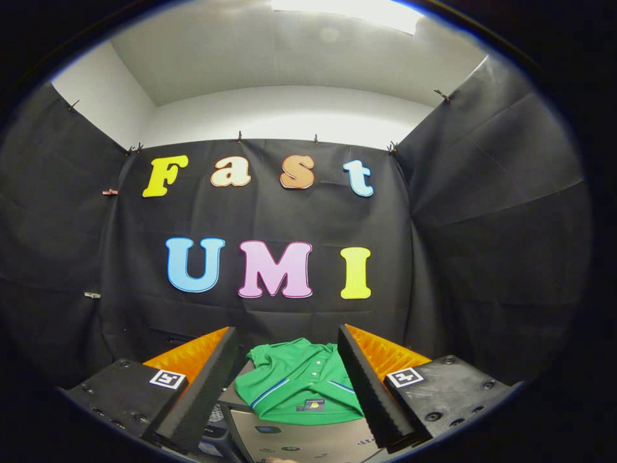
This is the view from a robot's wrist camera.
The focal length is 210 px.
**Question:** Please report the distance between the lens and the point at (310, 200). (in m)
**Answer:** 1.118 metres

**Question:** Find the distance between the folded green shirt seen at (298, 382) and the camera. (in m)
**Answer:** 0.277 metres

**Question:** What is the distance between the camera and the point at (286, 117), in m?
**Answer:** 1.923 metres

